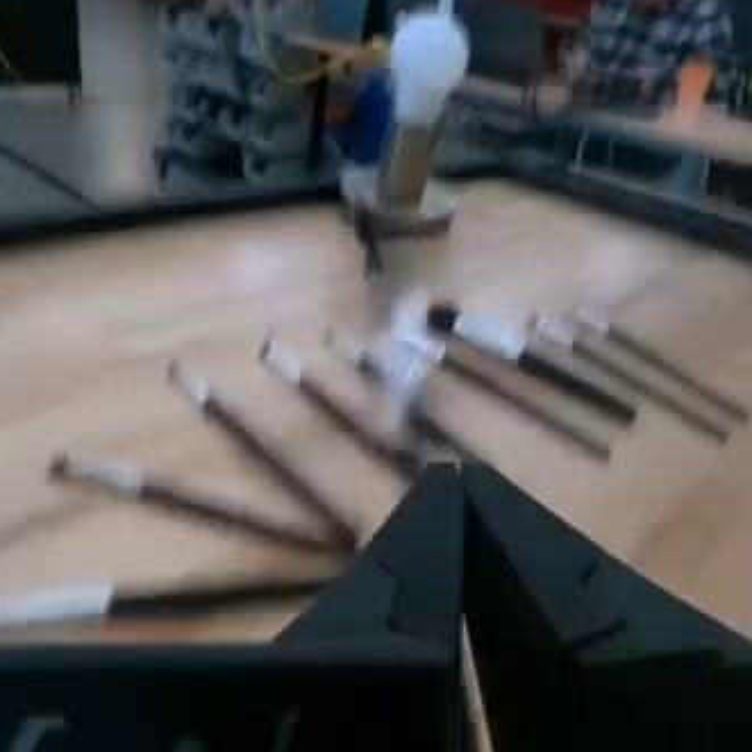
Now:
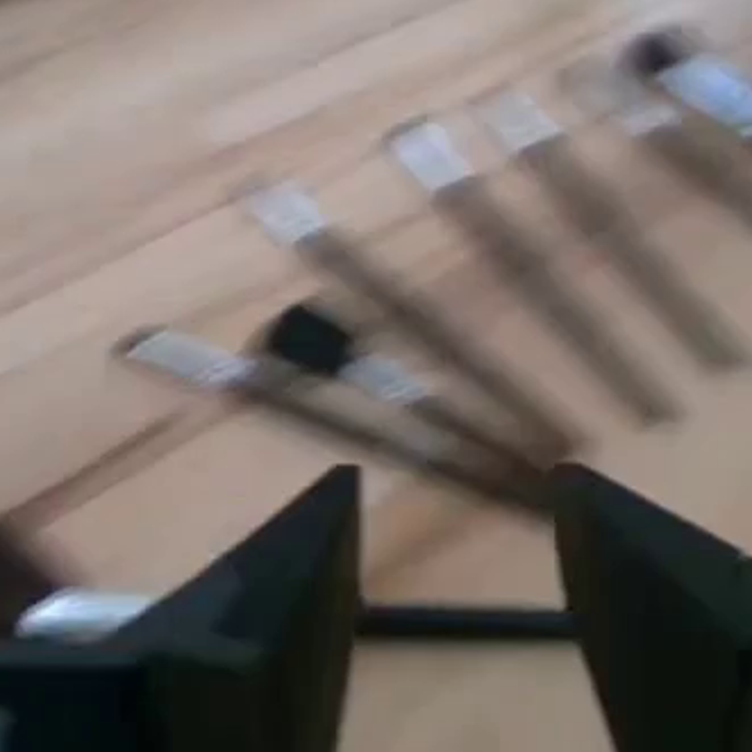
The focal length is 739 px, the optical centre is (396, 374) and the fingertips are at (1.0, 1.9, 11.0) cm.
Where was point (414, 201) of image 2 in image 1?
[272, 388]
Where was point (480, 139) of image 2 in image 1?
[322, 355]
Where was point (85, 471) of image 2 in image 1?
out of view
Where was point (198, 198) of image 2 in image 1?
[125, 378]
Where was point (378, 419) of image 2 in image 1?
[237, 509]
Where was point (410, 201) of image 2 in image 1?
[268, 388]
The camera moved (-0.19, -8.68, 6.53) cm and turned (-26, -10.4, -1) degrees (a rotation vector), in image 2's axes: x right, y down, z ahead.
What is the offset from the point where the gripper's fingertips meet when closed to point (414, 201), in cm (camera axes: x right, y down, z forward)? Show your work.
Same point in image 1: (272, 388)
Lens distortion: small
Corrected for the turn = (272, 388) rotated by (26, 10.4, 1) degrees = (407, 31)
Parallax in y = 31 − 201 = -170 px
Pixels from centre = 31 − 374 = -343 px
Depth = (focal length × move down − pixels from centre × move ahead) ÷ parallax = (739 × (-8.68) − (-343) × 6.53) ÷ (-170) = (-6414.52 − (-2239.79)) ÷ (-170) = -4174.73 ÷ (-170) = 24.6 cm
Right of the camera = (x − centre x) × depth ÷ focal length = (414 − 396) × 24.6 ÷ 739 = 0.6 cm
Down from the camera = (y − centre y) × depth ÷ focal length = (201 − 374) × 24.6 ÷ 739 = -5.8 cm
From the fingertips = (right, down, depth) − fingertips = (0.6, -5.8, 24.6) − (1.0, 1.9, 11.0) = (-0.4, -7.7, 13.6) cm
Between the fingers? no
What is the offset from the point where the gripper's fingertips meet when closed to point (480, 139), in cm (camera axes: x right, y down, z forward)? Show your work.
Same point in image 1: (322, 355)
Lens distortion: small
Corrected for the turn = (322, 355) rotated by (26, 10.4, 1) degrees = (462, -11)
Parallax in y = -11 − 139 = -150 px
Pixels from centre = -11 − 374 = -385 px
Depth = (focal length × move down − pixels from centre × move ahead) ÷ parallax = (739 × (-8.68) − (-385) × 6.53) ÷ (-150) = (-6414.52 − (-2514.05)) ÷ (-150) = -3900.47 ÷ (-150) = 26.0 cm
Right of the camera = (x − centre x) × depth ÷ focal length = (480 − 396) × 26.0 ÷ 739 = 3.0 cm
Down from the camera = (y − centre y) × depth ÷ focal length = (139 − 374) × 26.0 ÷ 739 = -8.3 cm
From the fingertips = (right, down, depth) − fingertips = (3.0, -8.3, 26.0) − (1.0, 1.9, 11.0) = (2.0, -10.2, 15.0) cm
Between the fingers? no
